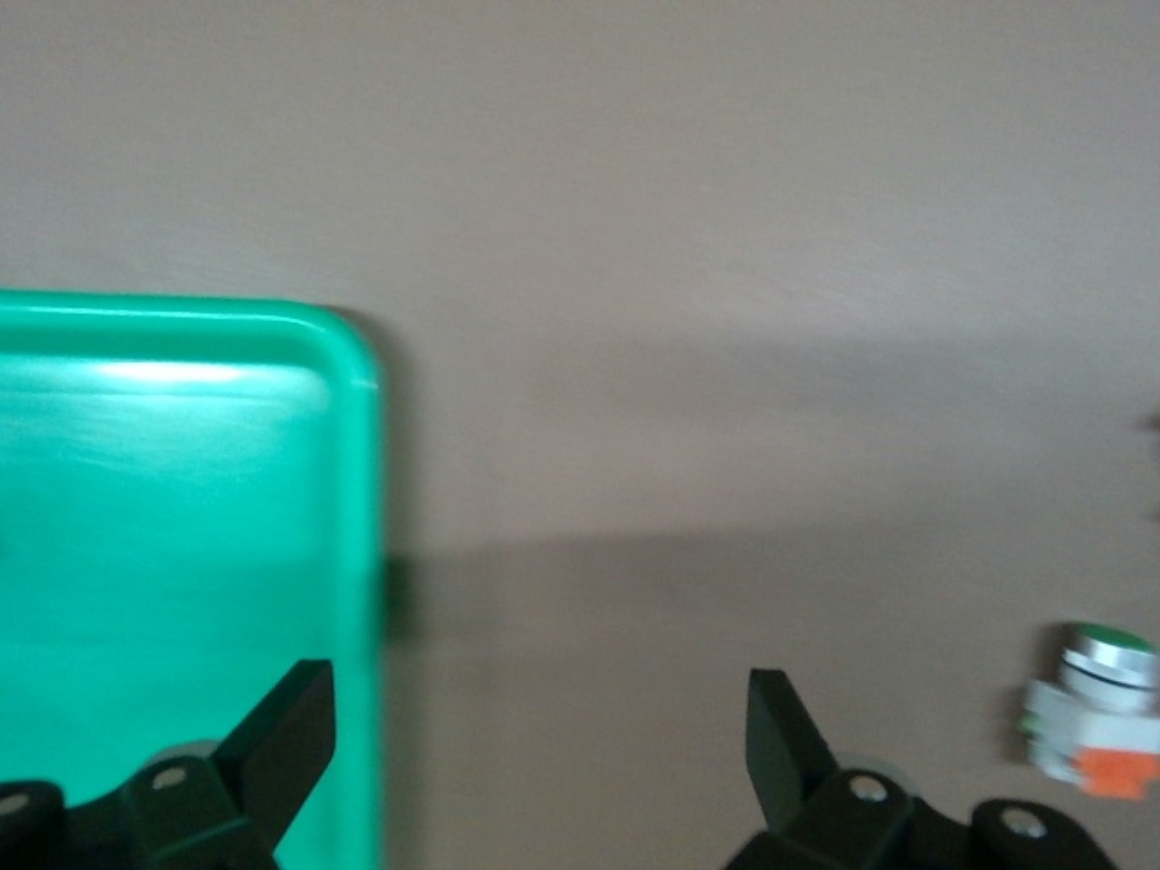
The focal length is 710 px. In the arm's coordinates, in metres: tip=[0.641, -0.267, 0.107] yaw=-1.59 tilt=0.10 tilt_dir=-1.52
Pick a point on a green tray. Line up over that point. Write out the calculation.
Green tray: pixel (191, 548)
Going straight down, the gripper lands at: (531, 581)
Error right in the picture: about -0.124 m
Error up in the picture: about 0.019 m
Picture right, in the arm's axes = (cos(yaw), sin(yaw)) = (cos(-1.59), sin(-1.59)) = (-0.019, -1.000)
Picture up, in the arm's axes = (-sin(yaw), cos(yaw)) = (1.000, -0.019)
Move = error right * picture right + error up * picture up = -0.124 * (-0.019, -1.000) + 0.019 * (1.000, -0.019) = (0.021, 0.124) m
New position = tip + move = (0.641, -0.267) + (0.021, 0.124) = (0.662, -0.143) m
Distance to move = sqrt(0.021^2 + 0.124^2) = 0.126 m
Already lined up (within 0.02 m)? 0.126 >= 0.02, so no
